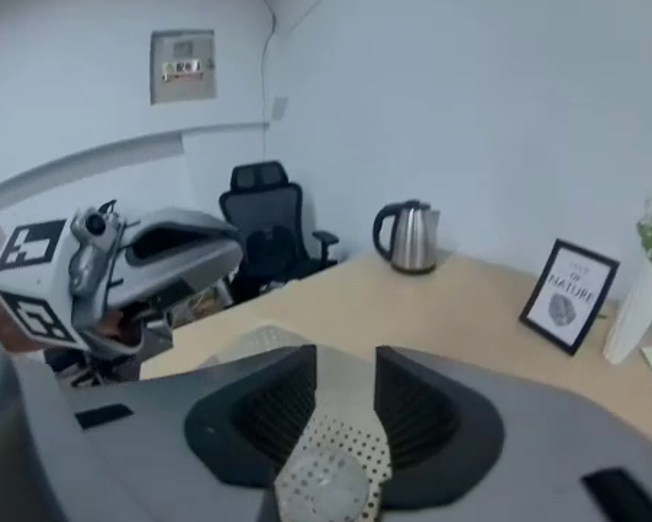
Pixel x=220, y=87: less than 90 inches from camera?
yes
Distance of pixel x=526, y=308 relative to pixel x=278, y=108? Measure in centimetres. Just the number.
176.9
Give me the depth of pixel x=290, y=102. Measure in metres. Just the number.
1.257
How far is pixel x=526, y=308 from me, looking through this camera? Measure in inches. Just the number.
14.7
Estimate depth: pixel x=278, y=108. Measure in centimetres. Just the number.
137.4
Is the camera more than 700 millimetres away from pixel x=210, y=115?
yes
